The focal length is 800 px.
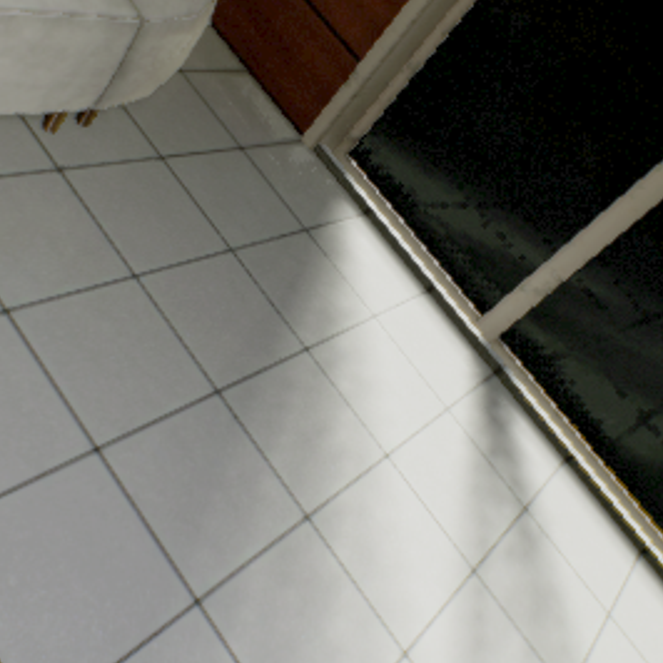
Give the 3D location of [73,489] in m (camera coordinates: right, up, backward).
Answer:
(-0.68, -0.41, -2.18)

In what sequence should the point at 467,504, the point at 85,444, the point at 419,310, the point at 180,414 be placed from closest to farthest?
1. the point at 85,444
2. the point at 180,414
3. the point at 467,504
4. the point at 419,310

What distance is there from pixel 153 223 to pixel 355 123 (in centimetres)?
145

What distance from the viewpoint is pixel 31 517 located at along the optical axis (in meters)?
2.07

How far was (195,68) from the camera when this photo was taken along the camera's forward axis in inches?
150

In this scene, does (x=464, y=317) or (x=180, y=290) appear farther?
(x=464, y=317)

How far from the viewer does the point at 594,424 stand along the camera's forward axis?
3750 mm

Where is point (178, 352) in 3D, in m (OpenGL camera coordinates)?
(-0.51, -0.06, -2.68)

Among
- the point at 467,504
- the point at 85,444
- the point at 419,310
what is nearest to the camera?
the point at 85,444

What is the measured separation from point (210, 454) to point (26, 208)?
1031 mm

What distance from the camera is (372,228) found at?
391 cm

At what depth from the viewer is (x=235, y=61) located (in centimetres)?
410

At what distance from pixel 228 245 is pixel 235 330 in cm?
43

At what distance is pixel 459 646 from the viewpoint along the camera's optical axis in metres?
2.66

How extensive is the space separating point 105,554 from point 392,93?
8.57 ft

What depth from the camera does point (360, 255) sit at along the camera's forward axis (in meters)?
3.69

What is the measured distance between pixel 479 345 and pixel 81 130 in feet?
6.58

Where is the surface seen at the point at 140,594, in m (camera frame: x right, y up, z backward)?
(-0.49, -0.67, -2.13)

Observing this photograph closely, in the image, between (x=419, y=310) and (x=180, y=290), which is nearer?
(x=180, y=290)

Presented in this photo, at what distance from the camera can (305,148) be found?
3.98 metres

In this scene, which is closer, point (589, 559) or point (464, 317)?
point (589, 559)

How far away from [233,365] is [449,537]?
1.00 meters

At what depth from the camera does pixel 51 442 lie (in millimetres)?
2221
